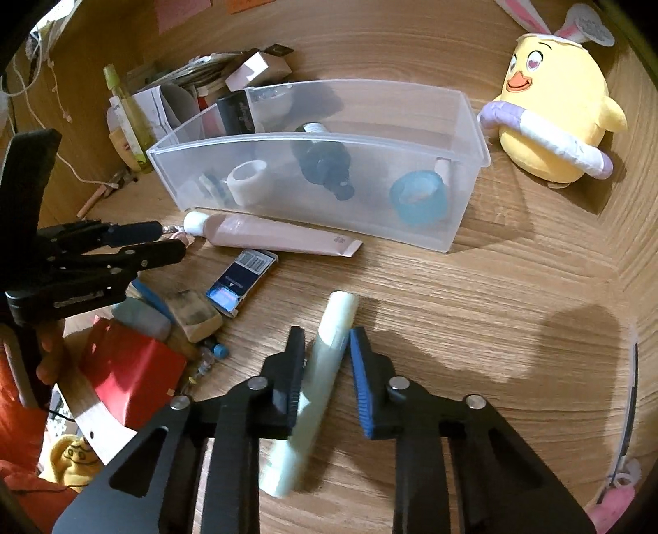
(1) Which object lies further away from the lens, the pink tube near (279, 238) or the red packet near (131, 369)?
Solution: pink tube
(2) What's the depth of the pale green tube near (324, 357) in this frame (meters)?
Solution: 0.114
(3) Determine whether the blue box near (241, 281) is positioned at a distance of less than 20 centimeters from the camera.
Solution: yes
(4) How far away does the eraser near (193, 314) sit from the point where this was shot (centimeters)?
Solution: 13.3
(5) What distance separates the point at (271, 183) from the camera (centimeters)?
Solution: 16.4
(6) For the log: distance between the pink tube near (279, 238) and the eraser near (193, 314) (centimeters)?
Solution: 7.5
